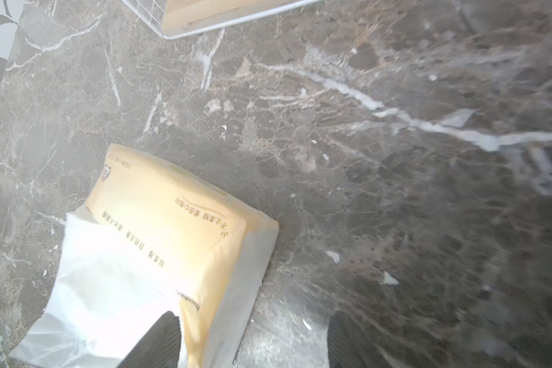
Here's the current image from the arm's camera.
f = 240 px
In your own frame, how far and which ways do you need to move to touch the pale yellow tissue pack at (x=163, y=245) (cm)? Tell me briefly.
I'd say 4.6 cm to the left, 0.5 cm up and 3.6 cm forward.
